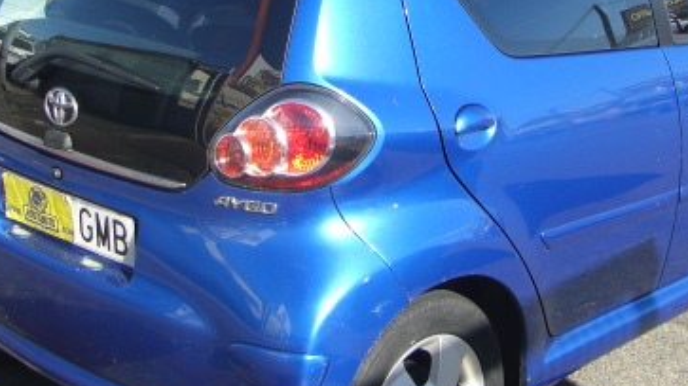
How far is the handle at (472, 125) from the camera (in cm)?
272.5
